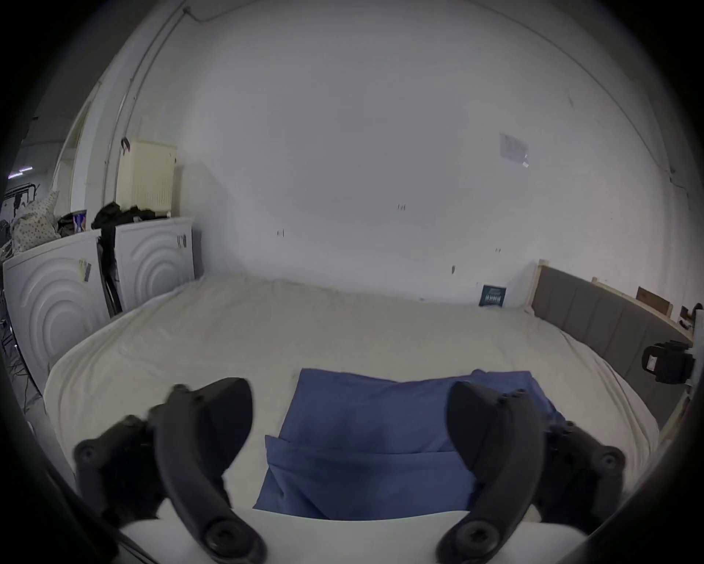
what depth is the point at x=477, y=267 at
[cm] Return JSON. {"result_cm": 106.0}
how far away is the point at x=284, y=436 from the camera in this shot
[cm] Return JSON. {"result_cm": 29.2}
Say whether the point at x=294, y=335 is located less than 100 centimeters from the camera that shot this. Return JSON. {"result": true}
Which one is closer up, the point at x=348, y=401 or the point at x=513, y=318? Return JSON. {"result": "point at x=348, y=401"}
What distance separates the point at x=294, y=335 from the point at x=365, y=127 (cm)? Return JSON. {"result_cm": 105.8}
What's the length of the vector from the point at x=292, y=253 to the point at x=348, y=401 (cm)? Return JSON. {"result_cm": 92.0}
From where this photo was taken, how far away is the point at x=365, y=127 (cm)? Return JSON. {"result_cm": 91.0}
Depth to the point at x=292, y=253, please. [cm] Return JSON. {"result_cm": 114.2}
